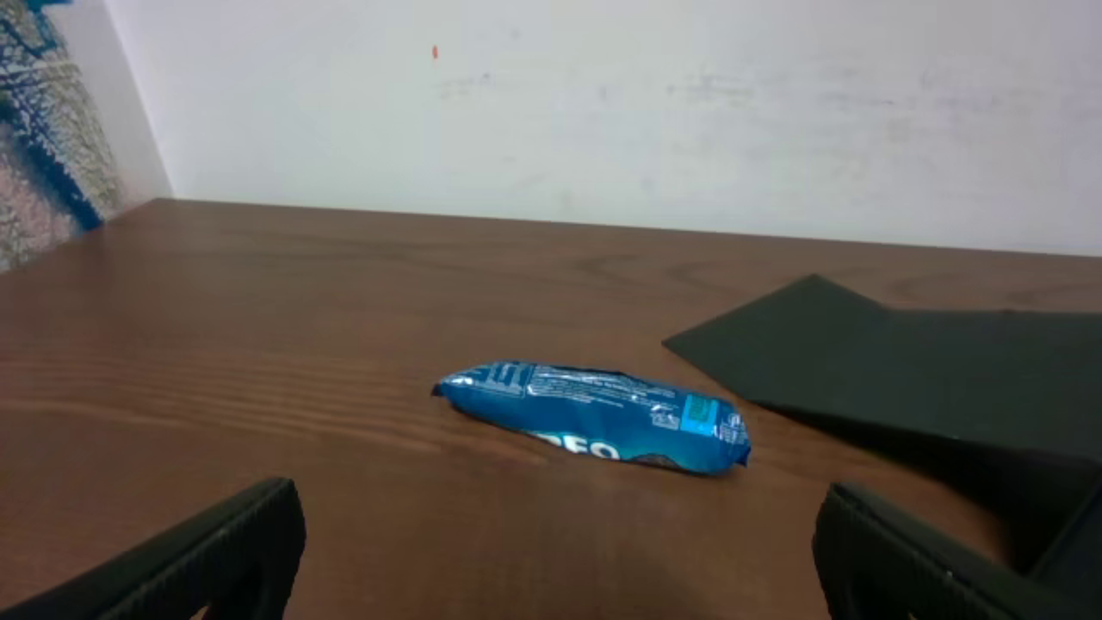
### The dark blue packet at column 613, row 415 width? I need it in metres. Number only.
0.048

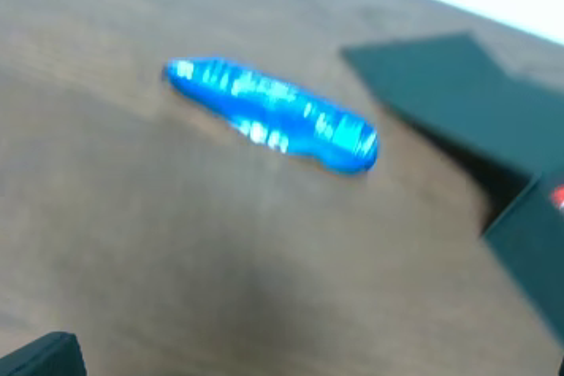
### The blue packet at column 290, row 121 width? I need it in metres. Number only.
0.053

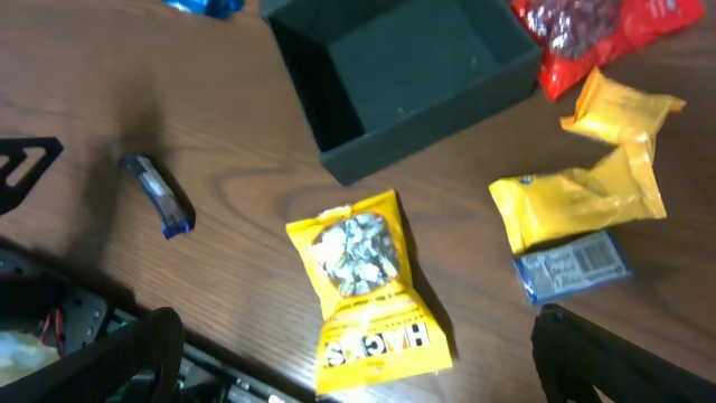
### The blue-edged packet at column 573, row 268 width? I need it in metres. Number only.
0.036

